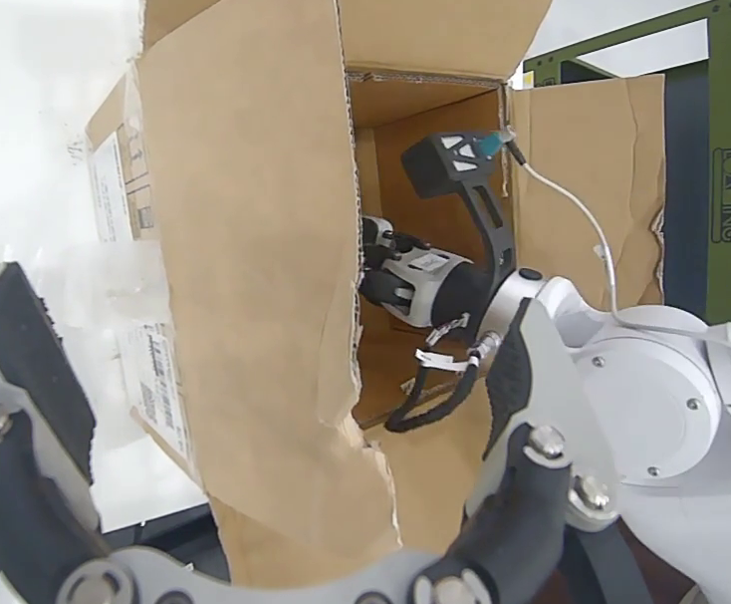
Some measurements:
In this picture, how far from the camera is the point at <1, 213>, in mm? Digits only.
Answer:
293
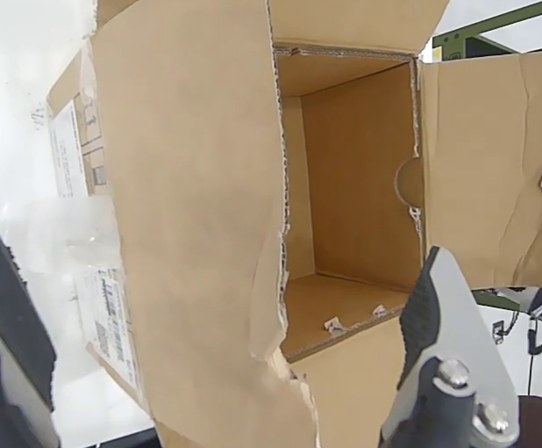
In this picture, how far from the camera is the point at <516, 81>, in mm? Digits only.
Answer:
413
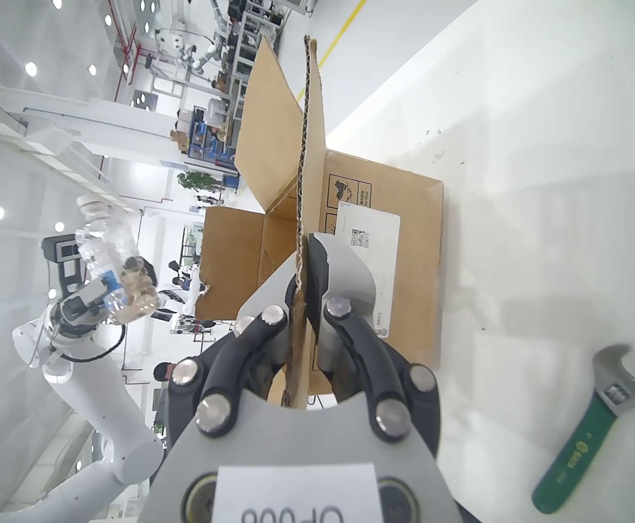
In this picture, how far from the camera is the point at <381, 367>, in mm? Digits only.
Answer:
68
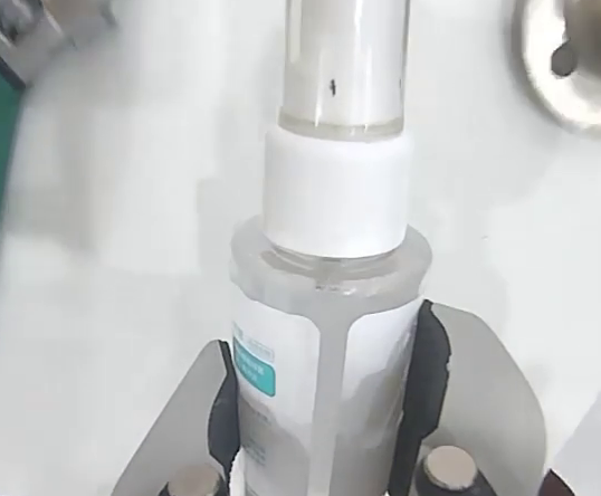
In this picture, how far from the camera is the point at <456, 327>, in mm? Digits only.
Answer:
103
